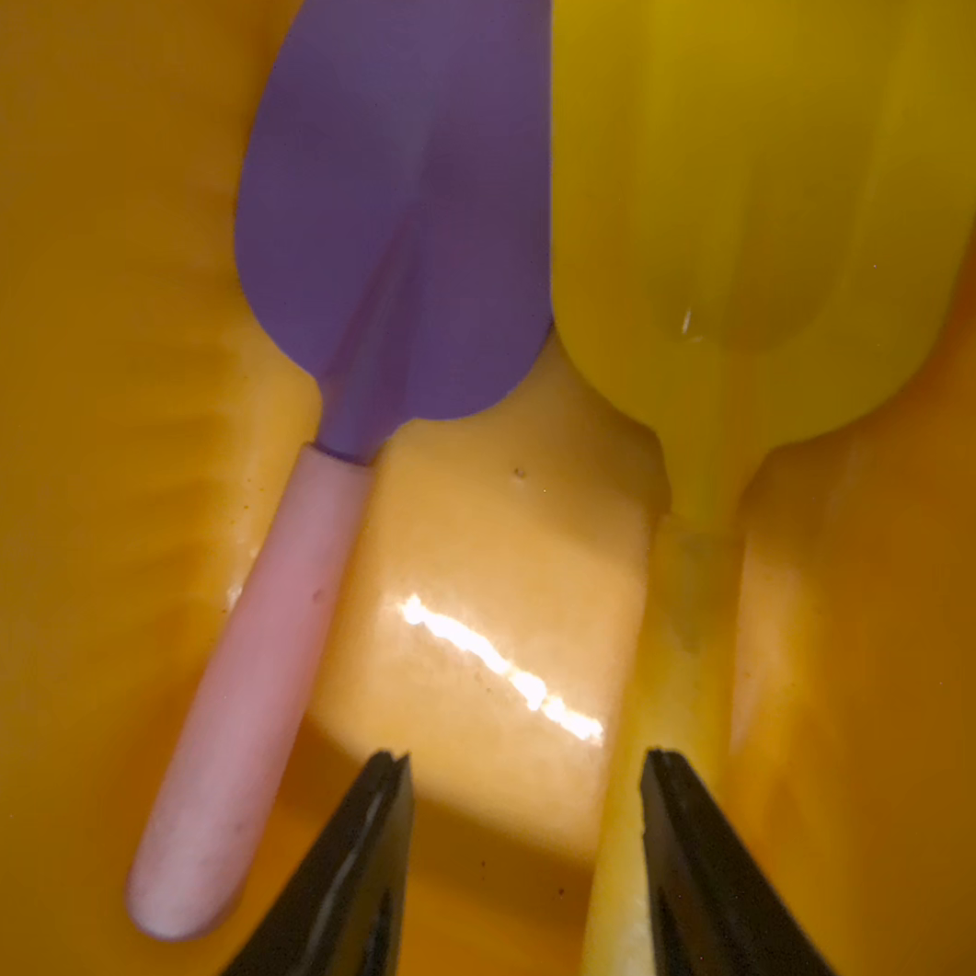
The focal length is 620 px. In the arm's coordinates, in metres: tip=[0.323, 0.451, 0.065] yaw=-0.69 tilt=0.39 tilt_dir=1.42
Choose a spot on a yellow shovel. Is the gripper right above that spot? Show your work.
Yellow shovel: at (799, 124)
Going straight down, the gripper lands at: (555, 641)
Offset right in the picture ≈ 0.041 m
Offset up in the picture ≈ 0.096 m
Picture right, in the arm's axes = (cos(yaw), sin(yaw)) = (cos(-0.69), sin(-0.69)) = (0.771, -0.637)
Picture up, in the arm's axes = (-sin(yaw), cos(yaw)) = (0.637, 0.771)
Move = offset right · picture right + offset up · picture up = 0.041 · (0.771, -0.637) + 0.096 · (0.637, 0.771) = (0.093, 0.048) m
Target = tip + move = (0.323, 0.451) + (0.093, 0.048) = (0.416, 0.499) m
Distance to move = √(0.093² + 0.048²) = 0.105 m
Lined up (within 0.02 m)? 0.105 ≥ 0.02, so no
